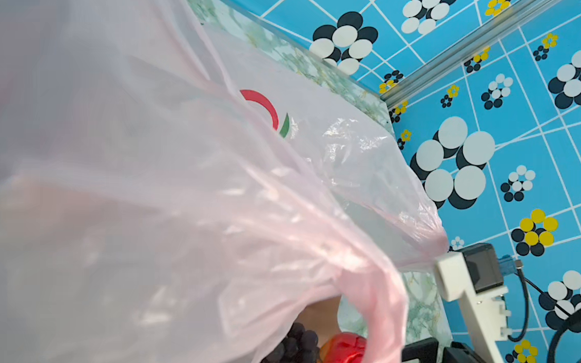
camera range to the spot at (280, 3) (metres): 0.65
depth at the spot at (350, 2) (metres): 0.66
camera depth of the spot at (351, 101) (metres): 0.77
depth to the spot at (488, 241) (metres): 0.70
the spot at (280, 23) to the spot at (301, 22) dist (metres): 0.04
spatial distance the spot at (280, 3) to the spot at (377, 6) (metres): 0.19
